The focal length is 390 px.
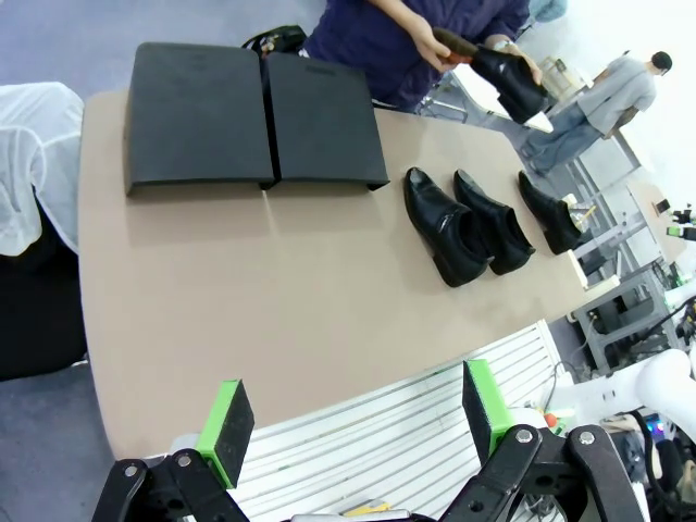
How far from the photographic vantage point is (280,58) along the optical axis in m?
0.62

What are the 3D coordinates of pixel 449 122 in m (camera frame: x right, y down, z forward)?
(0.278, -0.410, 1.039)

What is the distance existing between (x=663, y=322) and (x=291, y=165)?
2.23 metres

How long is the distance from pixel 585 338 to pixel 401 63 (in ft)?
8.22

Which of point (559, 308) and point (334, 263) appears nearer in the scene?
point (334, 263)

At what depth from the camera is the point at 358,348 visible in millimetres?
602

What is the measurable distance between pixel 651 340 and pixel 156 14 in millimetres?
4016

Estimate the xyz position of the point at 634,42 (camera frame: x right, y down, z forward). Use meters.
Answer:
(2.723, -2.159, 2.621)

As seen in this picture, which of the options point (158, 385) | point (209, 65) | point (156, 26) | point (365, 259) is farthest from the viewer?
point (156, 26)

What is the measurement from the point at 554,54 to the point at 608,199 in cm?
164.8

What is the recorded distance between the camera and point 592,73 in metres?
3.12

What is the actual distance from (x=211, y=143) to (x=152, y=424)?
0.40m

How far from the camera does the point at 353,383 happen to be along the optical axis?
57.2 cm

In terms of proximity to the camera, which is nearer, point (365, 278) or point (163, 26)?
point (365, 278)

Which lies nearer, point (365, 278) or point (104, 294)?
point (104, 294)

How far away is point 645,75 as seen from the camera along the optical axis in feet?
6.46

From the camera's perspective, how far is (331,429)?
0.67 metres

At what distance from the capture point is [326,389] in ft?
1.80

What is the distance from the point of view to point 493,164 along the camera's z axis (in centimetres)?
105.9

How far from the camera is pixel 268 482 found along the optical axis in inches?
22.53

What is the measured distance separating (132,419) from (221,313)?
0.620 feet

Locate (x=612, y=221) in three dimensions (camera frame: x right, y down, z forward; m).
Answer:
(2.700, -0.480, 3.434)

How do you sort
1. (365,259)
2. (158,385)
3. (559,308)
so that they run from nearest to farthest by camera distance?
1. (158,385)
2. (365,259)
3. (559,308)
